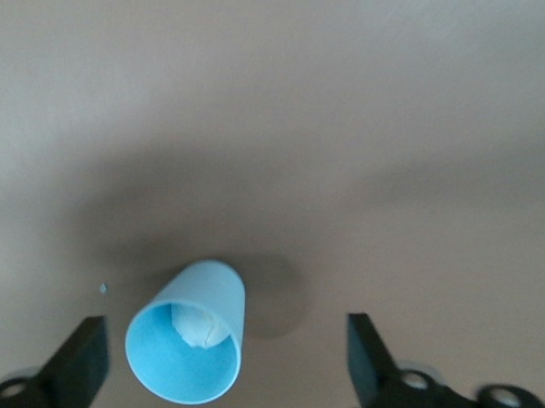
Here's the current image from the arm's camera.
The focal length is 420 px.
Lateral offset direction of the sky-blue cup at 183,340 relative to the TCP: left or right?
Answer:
left
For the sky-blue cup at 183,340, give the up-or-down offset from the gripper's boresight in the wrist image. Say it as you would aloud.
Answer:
down: three inches
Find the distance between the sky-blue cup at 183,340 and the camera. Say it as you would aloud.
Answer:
eleven inches
